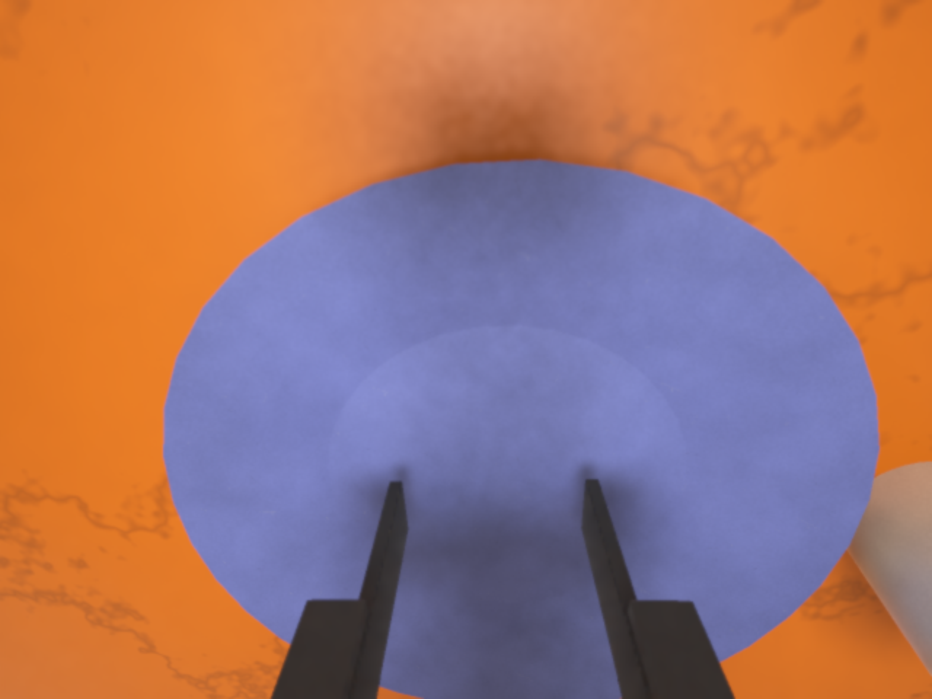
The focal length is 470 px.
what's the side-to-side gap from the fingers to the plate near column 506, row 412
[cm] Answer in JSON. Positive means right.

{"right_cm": 0.4}

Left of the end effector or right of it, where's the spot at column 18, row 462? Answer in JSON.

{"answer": "left"}

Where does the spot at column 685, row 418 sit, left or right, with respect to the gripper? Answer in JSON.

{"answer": "right"}

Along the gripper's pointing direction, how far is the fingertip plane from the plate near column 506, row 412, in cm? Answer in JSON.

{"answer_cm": 0.9}

